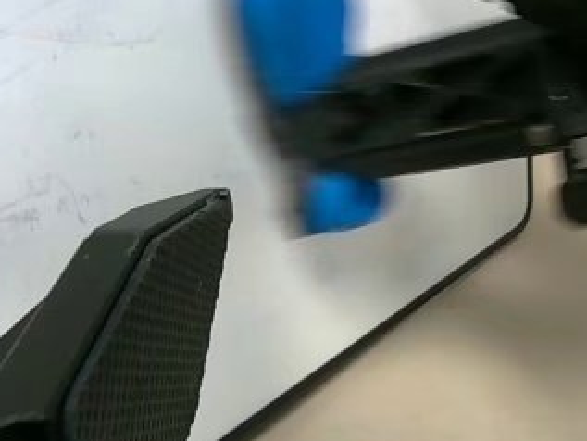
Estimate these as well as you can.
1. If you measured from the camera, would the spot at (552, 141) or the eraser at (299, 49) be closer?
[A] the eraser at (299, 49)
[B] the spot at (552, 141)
B
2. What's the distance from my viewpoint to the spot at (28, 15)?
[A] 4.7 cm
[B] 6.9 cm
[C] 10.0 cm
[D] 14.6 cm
D
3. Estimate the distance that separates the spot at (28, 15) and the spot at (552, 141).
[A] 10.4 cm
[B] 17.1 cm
A
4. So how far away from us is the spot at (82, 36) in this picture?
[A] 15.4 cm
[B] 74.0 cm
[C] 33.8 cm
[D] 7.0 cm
A
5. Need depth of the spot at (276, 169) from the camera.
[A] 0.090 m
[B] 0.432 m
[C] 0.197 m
C
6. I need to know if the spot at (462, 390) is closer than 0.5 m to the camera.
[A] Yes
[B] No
A
